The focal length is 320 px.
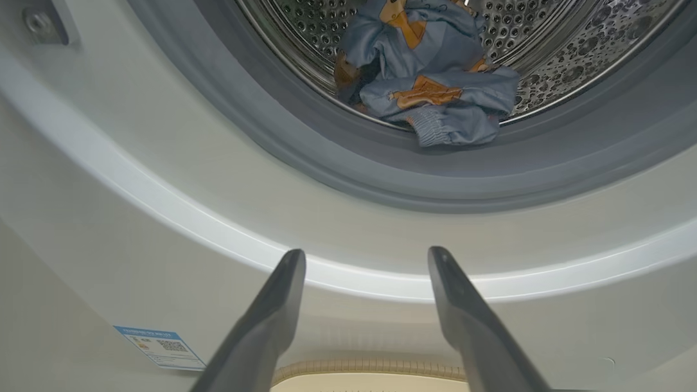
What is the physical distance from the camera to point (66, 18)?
12.5 centimetres

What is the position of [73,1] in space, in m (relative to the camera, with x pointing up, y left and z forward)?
(0.076, 0.108, 0.121)

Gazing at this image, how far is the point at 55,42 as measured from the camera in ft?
0.43

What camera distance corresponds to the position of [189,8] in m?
0.13

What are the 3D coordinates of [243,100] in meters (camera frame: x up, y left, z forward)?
(0.045, 0.050, 0.152)

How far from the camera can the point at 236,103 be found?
0.15 meters

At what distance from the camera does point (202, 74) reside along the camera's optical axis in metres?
0.14

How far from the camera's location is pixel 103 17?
12.6cm

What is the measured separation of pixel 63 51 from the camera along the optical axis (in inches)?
5.28

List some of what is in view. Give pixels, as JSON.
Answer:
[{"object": "clothes", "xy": [426, 72]}, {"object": "drum", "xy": [548, 15]}]

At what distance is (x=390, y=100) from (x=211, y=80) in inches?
5.23

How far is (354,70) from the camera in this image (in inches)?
10.30
